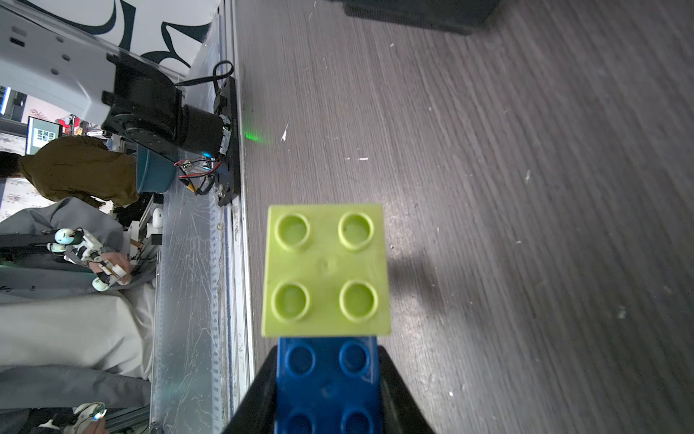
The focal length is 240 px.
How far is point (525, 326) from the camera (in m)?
0.115
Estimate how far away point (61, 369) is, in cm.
58.8
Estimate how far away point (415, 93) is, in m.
0.166
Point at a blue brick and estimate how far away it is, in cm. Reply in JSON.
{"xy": [329, 391], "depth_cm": 6.7}
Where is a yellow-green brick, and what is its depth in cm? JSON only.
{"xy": [326, 296], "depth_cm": 6.8}
